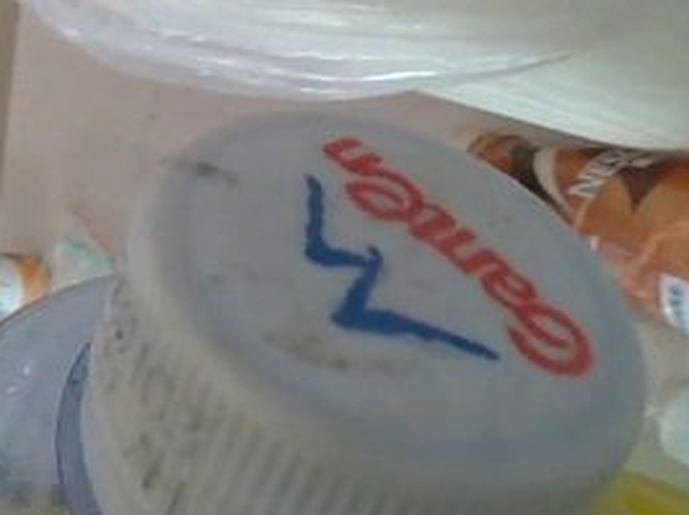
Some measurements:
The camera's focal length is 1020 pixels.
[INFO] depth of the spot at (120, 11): 8.5 inches
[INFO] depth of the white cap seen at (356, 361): 2.4 inches
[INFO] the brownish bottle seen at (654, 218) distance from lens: 15.0 inches
